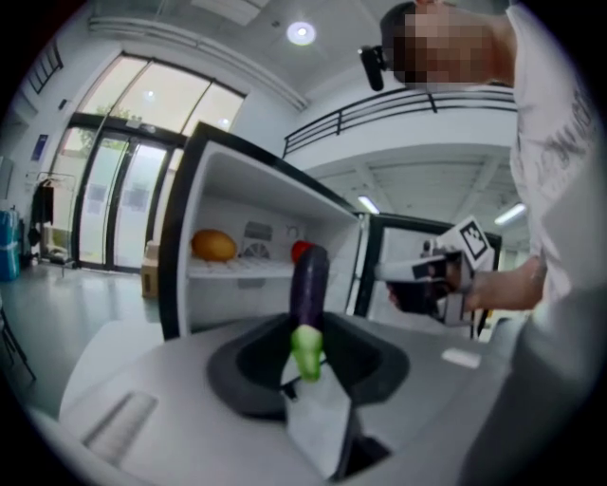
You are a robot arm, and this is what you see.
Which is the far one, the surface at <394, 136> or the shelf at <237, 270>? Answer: the surface at <394, 136>
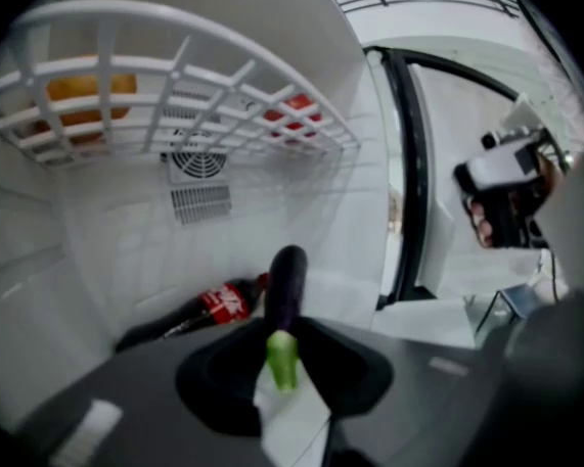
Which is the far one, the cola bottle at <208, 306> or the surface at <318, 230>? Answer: the surface at <318, 230>
